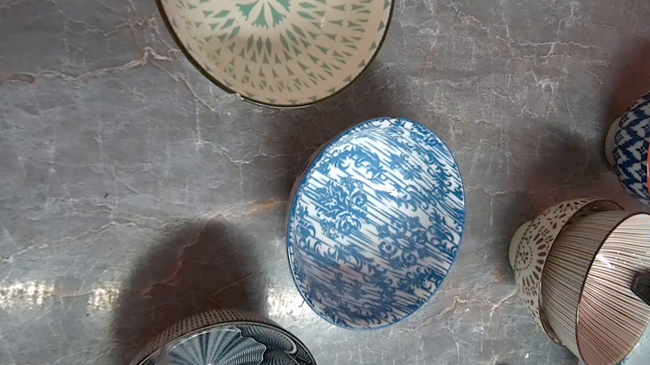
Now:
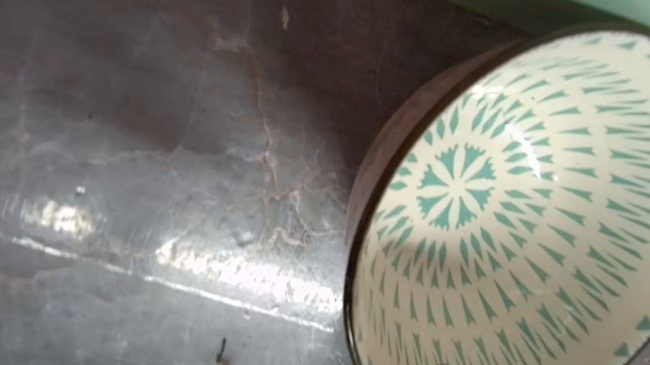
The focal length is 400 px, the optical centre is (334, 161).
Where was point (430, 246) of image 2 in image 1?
[257, 40]
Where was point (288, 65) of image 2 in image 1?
out of view
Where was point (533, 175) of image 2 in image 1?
out of view
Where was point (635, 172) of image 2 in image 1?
out of view
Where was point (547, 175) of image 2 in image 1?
out of view
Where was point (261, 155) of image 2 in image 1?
out of view
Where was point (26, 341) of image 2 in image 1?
out of view
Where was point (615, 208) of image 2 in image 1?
out of view
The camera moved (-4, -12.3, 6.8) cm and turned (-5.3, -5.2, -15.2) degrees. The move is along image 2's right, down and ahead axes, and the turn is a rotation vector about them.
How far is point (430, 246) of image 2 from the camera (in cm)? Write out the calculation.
In image 1: (257, 40)
Lens distortion: small, but non-square pixels can throw off triangulation
Depth by eye ≈ 15.6 cm
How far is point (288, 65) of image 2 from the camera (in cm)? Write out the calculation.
In image 1: out of view, so can't triangulate
Depth by eye ≈ 13.2 cm
